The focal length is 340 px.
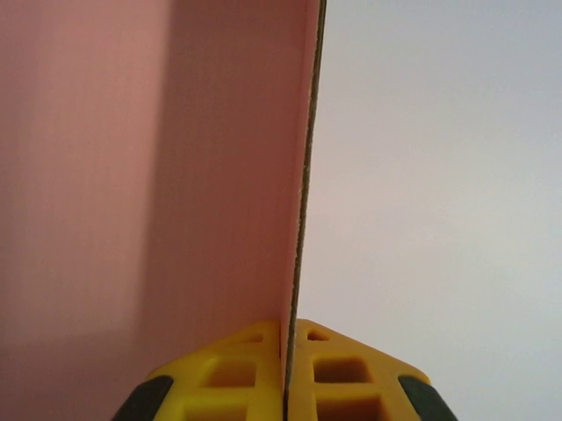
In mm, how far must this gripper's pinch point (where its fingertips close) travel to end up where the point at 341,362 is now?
24

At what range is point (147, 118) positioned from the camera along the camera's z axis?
0.084 metres

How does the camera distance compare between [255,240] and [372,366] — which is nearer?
[372,366]

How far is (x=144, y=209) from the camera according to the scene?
85 mm

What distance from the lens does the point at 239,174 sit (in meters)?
0.088

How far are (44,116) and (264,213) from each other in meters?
0.058

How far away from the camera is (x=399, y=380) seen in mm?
62

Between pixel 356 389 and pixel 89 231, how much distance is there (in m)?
0.070

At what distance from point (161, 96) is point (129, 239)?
36mm

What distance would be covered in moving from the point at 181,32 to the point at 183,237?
51 mm

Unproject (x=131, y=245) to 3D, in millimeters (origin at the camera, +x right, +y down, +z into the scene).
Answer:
(-38, 9, 85)

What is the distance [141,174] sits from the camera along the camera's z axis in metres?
0.085

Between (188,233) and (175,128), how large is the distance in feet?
0.087

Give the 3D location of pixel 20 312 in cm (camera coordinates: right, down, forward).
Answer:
(-6.5, 2.5, 8.4)

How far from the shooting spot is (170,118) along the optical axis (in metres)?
0.085

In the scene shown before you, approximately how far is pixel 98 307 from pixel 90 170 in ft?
0.111

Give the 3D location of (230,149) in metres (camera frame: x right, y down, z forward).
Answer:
(-0.013, -0.015, 0.087)

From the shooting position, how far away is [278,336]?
81 mm

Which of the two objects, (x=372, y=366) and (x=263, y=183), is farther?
(x=263, y=183)

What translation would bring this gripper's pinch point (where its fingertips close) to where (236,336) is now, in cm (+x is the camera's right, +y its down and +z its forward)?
(-1.2, -0.6, -1.2)

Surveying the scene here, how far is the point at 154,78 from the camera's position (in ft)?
0.274

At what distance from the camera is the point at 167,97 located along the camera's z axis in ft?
0.277
